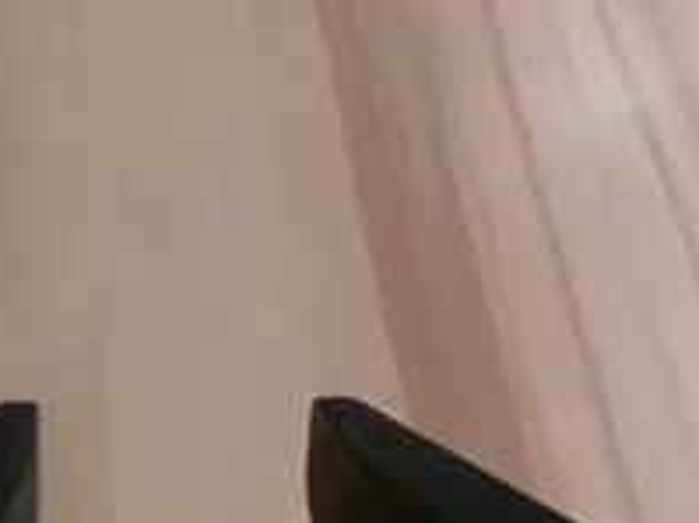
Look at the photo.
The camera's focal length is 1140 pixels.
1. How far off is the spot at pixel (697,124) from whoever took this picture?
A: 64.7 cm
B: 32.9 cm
B
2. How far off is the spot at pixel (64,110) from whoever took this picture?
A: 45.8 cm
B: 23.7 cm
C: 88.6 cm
B
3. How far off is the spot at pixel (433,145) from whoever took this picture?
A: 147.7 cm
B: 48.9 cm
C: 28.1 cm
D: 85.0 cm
C
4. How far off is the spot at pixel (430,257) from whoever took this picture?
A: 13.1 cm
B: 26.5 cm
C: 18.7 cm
B
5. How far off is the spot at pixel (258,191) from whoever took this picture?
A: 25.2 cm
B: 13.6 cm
A
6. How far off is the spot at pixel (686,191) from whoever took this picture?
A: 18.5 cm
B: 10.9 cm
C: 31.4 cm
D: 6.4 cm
C
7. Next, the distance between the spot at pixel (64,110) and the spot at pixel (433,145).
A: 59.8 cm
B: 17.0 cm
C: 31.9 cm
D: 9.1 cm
D
